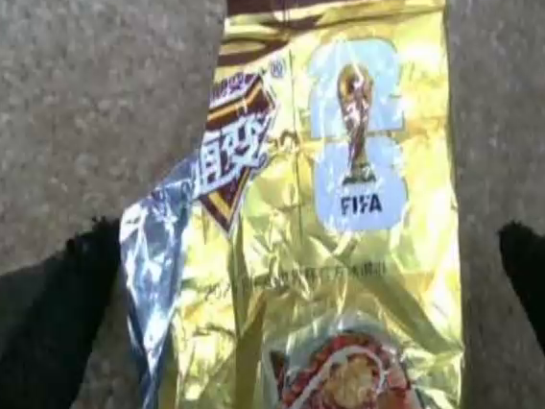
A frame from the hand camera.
What's the depth of the gold snack wrapper at [324, 276] in this frame in inches? Format: JSON Answer: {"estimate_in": 3.7}
I'd like the distance from the camera to pixel [56, 29]. Measure in inches. Format: JSON Answer: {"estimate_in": 5.2}
Find the depth of pixel [185, 233]. Measure in inches. Format: JSON Answer: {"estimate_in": 3.9}
Which one is less deep in the scene, pixel [462, 90] or pixel [130, 237]? Format: JSON Answer: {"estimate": "pixel [130, 237]"}
Pixel [4, 322] further away than pixel [11, 255]? Format: JSON Answer: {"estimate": false}
